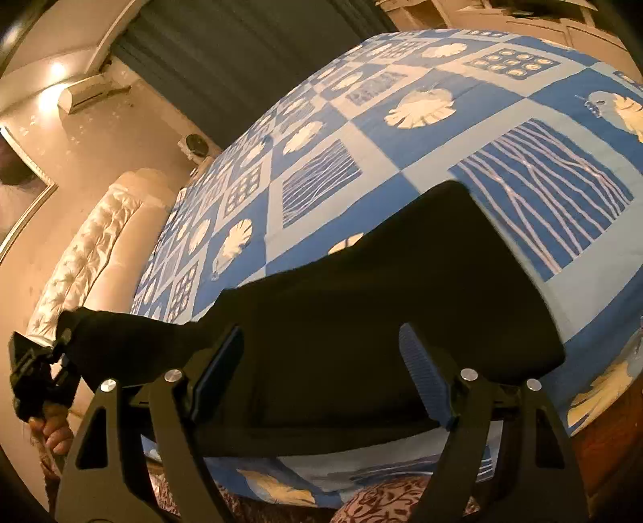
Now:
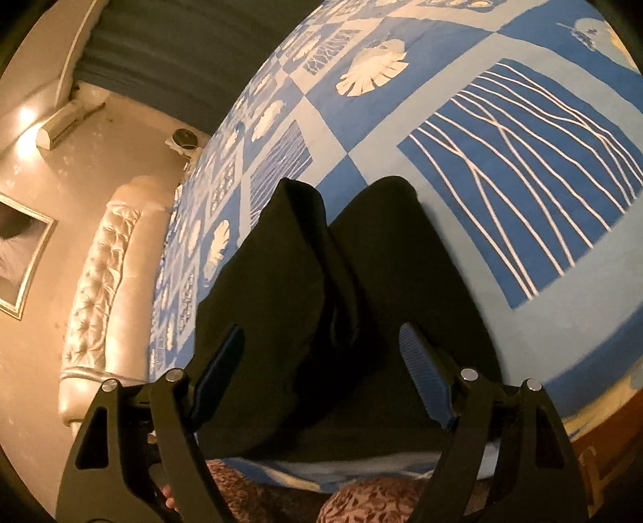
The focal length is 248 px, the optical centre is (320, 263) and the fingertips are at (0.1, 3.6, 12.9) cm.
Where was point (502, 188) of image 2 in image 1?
[532, 206]
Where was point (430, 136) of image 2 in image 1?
[475, 166]
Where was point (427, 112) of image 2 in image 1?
[473, 149]
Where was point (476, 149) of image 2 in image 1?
[512, 178]
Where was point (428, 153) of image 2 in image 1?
[475, 177]
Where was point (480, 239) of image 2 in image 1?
[518, 238]
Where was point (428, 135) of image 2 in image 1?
[473, 165]
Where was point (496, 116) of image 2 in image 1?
[526, 158]
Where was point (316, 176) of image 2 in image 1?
[365, 186]
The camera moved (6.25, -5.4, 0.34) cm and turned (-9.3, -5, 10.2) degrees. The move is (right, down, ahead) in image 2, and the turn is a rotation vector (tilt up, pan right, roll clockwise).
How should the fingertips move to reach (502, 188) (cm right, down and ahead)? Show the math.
Match in image 1: (532, 206)
Lens distortion: too large to triangulate
Estimated depth ≈ 11.3 cm
Right of the camera ≈ 10.8 cm
Down from the camera ≈ -4.4 cm
From the fingertips = (right, down, depth) - fingertips = (10.8, -4.4, 11.3) - (0.1, 3.6, 12.9) = (10.7, -8.0, -1.6) cm
Would closing now pinch that exact spot? no
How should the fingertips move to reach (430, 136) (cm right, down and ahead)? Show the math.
Match in image 1: (475, 166)
Lens distortion: too large to triangulate
Estimated depth ≈ 16.1 cm
Right of the camera ≈ 8.6 cm
Down from the camera ≈ -9.9 cm
From the fingertips = (right, down, depth) - fingertips = (8.6, -9.9, 16.1) - (0.1, 3.6, 12.9) = (8.5, -13.5, 3.2) cm
Would closing now pinch that exact spot? no
